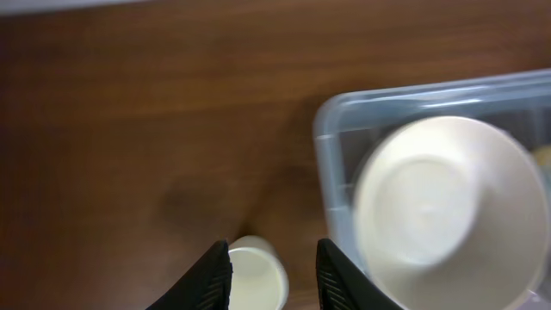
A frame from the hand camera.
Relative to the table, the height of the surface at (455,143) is 49 millimeters.
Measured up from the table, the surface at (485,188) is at 36 millimeters.
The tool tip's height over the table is 254 millimeters.
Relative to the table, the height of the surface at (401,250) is 33 millimeters.
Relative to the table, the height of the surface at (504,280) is 62 millimeters.
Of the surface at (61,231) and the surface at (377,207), the surface at (61,231) is lower.
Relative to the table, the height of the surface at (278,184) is 0 millimeters.
